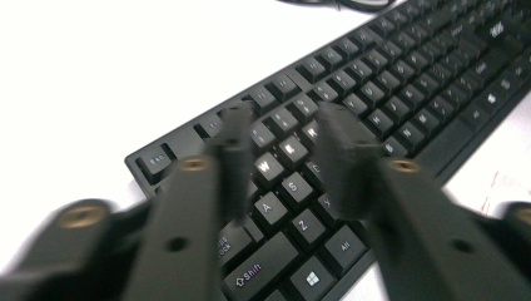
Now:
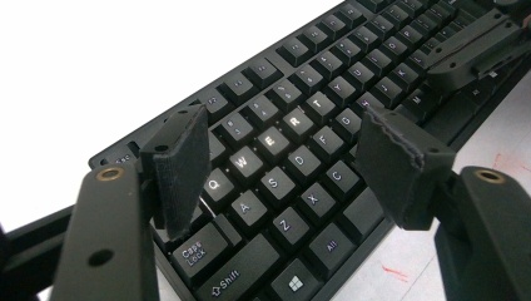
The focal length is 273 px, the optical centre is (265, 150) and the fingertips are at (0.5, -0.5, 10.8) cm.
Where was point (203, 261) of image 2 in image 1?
[229, 254]
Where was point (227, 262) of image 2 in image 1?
[250, 256]
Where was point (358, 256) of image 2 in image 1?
[369, 257]
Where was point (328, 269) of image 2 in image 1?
[342, 267]
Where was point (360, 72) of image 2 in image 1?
[371, 90]
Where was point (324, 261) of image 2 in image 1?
[339, 260]
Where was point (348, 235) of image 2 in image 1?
[360, 237]
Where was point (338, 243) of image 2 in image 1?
[351, 244]
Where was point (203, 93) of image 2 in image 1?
[230, 103]
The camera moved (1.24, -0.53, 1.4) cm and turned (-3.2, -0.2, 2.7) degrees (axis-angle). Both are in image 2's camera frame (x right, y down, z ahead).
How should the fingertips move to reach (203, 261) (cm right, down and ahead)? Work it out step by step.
Same point in image 1: (229, 254)
Lens distortion: small
Corrected for the turn = (229, 254) rotated by (3.2, 0.2, -2.7) degrees = (235, 238)
Disparity in x = 235 − 203 = 32 px
Pixels from centre = 235 − 265 = -30 px
Depth = (focal length × move right − pixels from centre × move ahead) ÷ disparity = (273 × 1.24 − (-30) × 1.4) ÷ 32 = (338.52 − (-42)) ÷ 32 = 380.52 ÷ 32 = 11.9 cm
Right of the camera = (x − centre x) × depth ÷ focal length = (203 − 265) × 11.9 ÷ 273 = -2.7 cm
Down from the camera = (y − centre y) × depth ÷ focal length = (261 − 150) × 11.9 ÷ 273 = 4.8 cm
Offset = (right, down, depth) − fingertips = (-2.7, 4.8, 11.9) − (0.5, -0.5, 10.8) = (-3.2, 5.3, 1.1) cm
Between the fingers? no
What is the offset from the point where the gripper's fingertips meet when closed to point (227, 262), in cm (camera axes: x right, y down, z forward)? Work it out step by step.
Same point in image 1: (250, 256)
Lens distortion: small
Corrected for the turn = (250, 256) rotated by (3.2, 0.2, -2.7) degrees = (256, 239)
Disparity in x = 256 − 227 = 29 px
Pixels from centre = 256 − 265 = -9 px
Depth = (focal length × move right − pixels from centre × move ahead) ÷ disparity = (273 × 1.24 − (-9) × 1.4) ÷ 29 = (338.52 − (-12.6)) ÷ 29 = 351.12 ÷ 29 = 12.1 cm
Right of the camera = (x − centre x) × depth ÷ focal length = (227 − 265) × 12.1 ÷ 273 = -1.7 cm
Down from the camera = (y − centre y) × depth ÷ focal length = (262 − 150) × 12.1 ÷ 273 = 5.0 cm
Offset = (right, down, depth) − fingertips = (-1.7, 5.0, 12.1) − (0.5, -0.5, 10.8) = (-2.2, 5.5, 1.3) cm
Between the fingers? no
